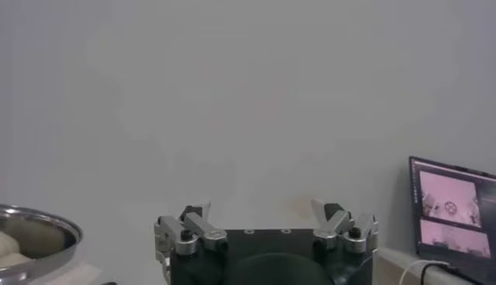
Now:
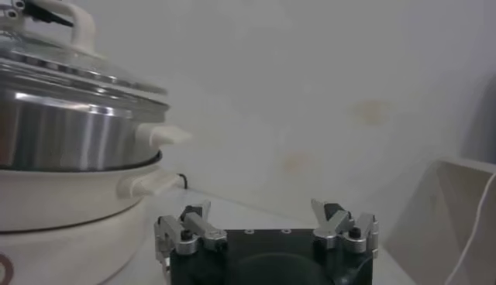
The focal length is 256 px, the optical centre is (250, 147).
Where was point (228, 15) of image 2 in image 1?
[166, 119]
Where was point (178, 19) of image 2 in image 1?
[118, 122]
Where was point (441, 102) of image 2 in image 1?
[362, 193]
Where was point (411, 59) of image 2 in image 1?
[331, 156]
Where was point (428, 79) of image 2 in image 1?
[348, 173]
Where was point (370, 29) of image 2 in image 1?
[293, 131]
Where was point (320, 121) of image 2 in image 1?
[256, 215]
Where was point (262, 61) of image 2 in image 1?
[198, 160]
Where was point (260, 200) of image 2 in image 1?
out of view
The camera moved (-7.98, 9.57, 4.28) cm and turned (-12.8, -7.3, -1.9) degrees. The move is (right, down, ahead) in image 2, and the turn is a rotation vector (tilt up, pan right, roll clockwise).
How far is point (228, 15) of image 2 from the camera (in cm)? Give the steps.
In image 1: (166, 119)
Lens distortion: small
Corrected for the turn = (166, 119) rotated by (12.8, 7.3, 1.9) degrees = (200, 58)
Disparity in y = 58 − 15 = 43 px
Pixels from centre = 58 − 147 = -89 px
Depth = (focal length × move down − pixels from centre × move ahead) ÷ disparity = (256 × 9.57 − (-89) × 4.28) ÷ 43 = (2449.92 − (-380.92)) ÷ 43 = 2830.84 ÷ 43 = 65.8 cm
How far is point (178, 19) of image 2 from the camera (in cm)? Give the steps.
In image 1: (118, 122)
Lens distortion: small
Corrected for the turn = (118, 122) rotated by (12.8, 7.3, 1.9) degrees = (154, 61)
Disparity in y = 61 − 19 = 42 px
Pixels from centre = 61 − 147 = -86 px
Depth = (focal length × move down − pixels from centre × move ahead) ÷ disparity = (256 × 9.57 − (-86) × 4.28) ÷ 42 = (2449.92 − (-368.08)) ÷ 42 = 2818 ÷ 42 = 67.1 cm
